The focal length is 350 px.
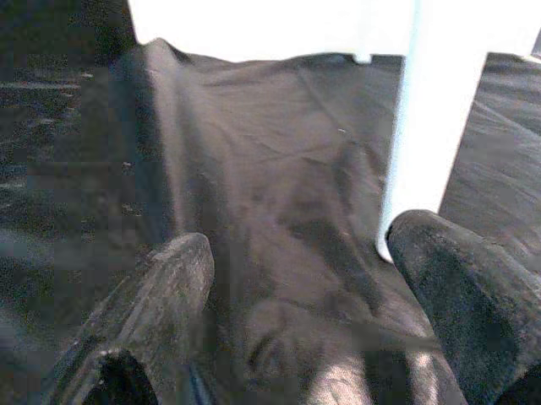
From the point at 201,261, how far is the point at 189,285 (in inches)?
0.46

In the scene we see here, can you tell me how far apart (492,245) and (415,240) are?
2.0 centimetres

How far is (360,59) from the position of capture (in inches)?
22.69

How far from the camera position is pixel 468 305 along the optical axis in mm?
68

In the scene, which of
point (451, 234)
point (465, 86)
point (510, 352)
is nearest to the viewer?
point (510, 352)

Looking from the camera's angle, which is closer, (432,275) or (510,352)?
(510,352)

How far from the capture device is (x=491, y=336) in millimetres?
62

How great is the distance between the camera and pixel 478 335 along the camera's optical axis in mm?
65

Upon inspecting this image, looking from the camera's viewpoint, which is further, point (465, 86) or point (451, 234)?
point (465, 86)

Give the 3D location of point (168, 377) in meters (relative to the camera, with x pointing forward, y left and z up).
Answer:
(0.070, 0.022, -0.036)

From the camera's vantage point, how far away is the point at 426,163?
0.148m

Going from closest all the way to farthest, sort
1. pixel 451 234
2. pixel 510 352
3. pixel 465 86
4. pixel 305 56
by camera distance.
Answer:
pixel 510 352 < pixel 451 234 < pixel 465 86 < pixel 305 56

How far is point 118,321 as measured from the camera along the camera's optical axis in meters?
0.063

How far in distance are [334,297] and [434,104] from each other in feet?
0.329

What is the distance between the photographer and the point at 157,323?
0.215ft

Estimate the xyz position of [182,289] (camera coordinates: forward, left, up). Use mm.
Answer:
(77, 21, -20)

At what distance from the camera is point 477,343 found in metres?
0.066

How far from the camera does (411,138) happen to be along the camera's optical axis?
14.7 cm

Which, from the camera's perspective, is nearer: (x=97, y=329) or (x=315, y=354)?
(x=97, y=329)

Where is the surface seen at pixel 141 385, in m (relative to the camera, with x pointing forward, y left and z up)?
(0.060, 0.024, -0.033)

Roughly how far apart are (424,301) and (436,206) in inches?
3.49

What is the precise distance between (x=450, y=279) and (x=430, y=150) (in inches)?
3.39

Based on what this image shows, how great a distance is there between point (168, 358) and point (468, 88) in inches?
5.73
